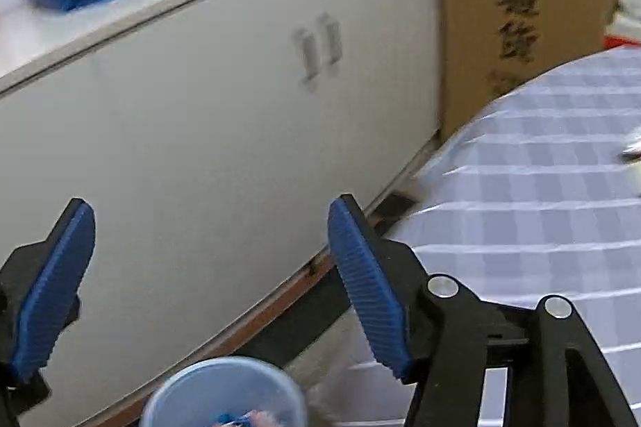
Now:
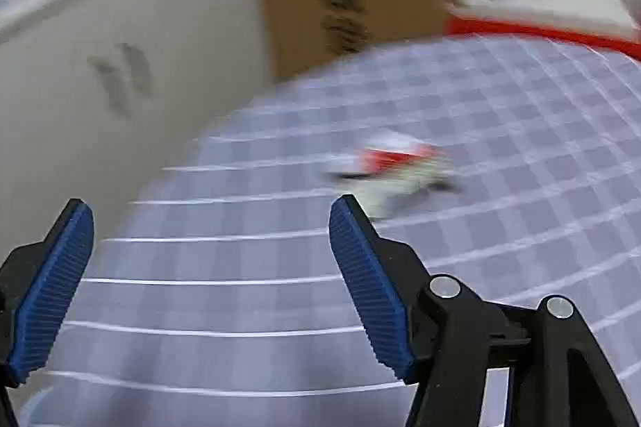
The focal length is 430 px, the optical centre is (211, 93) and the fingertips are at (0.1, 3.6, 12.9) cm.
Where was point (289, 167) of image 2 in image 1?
[580, 144]
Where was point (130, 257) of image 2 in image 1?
[464, 225]
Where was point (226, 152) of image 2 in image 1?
[518, 127]
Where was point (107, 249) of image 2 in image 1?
[433, 216]
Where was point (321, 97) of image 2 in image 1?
[581, 85]
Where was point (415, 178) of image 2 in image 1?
out of view
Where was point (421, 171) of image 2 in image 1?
out of view
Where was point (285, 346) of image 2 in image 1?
[619, 304]
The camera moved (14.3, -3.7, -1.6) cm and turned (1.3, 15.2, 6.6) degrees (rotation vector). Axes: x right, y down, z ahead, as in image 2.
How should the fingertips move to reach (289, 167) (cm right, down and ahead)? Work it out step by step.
In image 1: (580, 144)
Lens distortion: too large to triangulate
Estimated depth ≈ 29.5 cm
Right of the camera = (x − centre x) × depth / focal length = (289 − 211) × 29.5 / 430 = 5.4 cm
Down from the camera = (y − centre y) × depth / focal length = (167 − 93) × 29.5 / 430 = 5.1 cm
From the fingertips = (right, down, depth) − fingertips = (5.4, 5.1, 29.5) − (0.1, 3.6, 12.9) = (5.3, 1.5, 16.6) cm
Would closing now pinch that exact spot? no
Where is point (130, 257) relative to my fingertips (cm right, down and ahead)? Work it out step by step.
In image 1: (464, 225)
Lens distortion: too large to triangulate
Estimated depth ≈ 25.4 cm
Right of the camera ≈ -5.1 cm
Down from the camera ≈ 10.4 cm
From the fingertips = (right, down, depth) − fingertips = (-5.1, 10.4, 25.4) − (0.1, 3.6, 12.9) = (-5.2, 6.8, 12.5) cm
Would closing now pinch that exact spot? no
